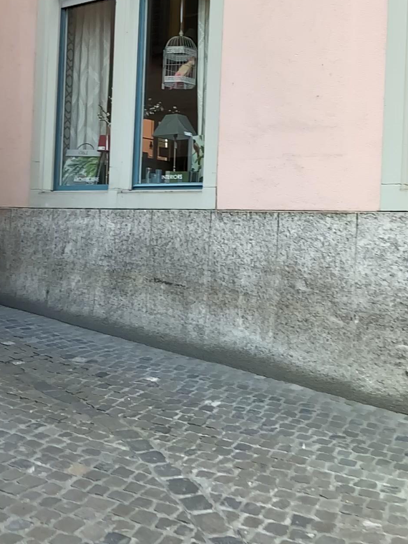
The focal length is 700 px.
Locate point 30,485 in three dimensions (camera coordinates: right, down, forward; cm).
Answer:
(-72, 89, 303)

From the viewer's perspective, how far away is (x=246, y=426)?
3974mm

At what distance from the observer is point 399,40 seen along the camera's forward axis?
4375 millimetres

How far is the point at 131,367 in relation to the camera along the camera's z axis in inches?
196

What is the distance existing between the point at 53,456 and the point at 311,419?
155 centimetres

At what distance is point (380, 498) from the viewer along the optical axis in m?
3.12

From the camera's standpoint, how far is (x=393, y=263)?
4427 mm

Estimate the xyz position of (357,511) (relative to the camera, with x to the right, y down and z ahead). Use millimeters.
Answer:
(645, 1002, 2989)

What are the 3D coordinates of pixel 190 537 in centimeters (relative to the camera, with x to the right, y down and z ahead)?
(-5, 100, 272)

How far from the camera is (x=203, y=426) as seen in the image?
3.93 metres

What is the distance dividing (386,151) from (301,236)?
83 centimetres

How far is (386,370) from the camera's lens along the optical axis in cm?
444

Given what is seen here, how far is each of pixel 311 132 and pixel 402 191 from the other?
31.4 inches

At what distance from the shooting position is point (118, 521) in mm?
2789

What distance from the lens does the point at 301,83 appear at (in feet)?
15.9
